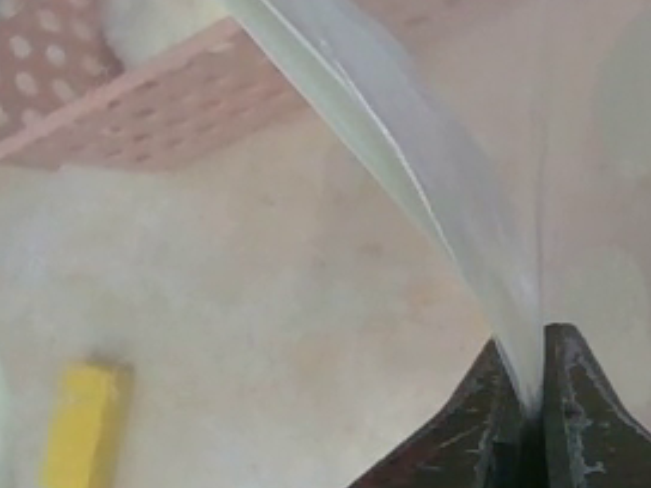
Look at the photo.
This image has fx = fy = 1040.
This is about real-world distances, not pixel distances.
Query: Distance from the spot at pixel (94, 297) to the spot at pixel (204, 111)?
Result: Approximately 10.4 centimetres.
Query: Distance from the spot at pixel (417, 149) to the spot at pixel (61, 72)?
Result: Approximately 31.4 centimetres.
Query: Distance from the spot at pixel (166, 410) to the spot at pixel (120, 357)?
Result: Approximately 3.0 centimetres.
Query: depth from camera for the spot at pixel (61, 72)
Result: I'd say 40.5 centimetres.
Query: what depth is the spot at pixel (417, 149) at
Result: Estimated at 11.4 centimetres.
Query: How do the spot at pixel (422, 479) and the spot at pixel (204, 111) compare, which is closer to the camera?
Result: It looks like the spot at pixel (422, 479) is nearer.
